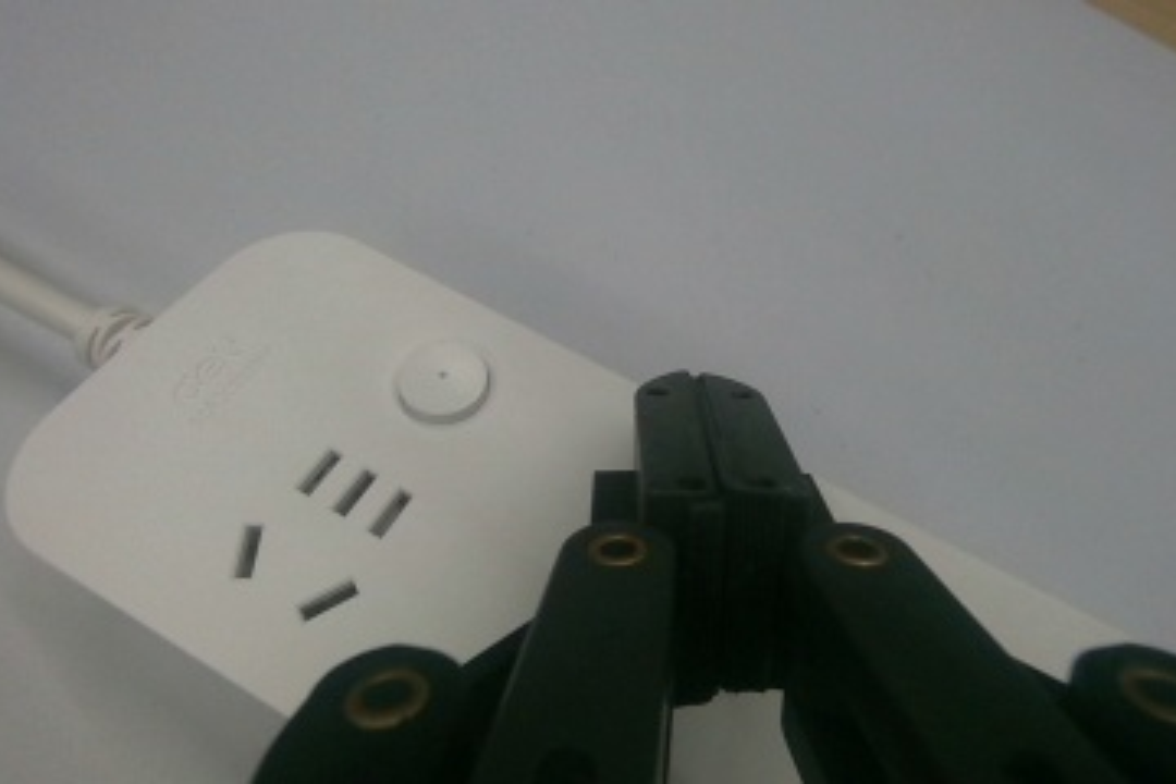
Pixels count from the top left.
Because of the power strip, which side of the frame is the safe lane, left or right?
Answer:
right
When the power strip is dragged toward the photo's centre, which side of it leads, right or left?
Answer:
right
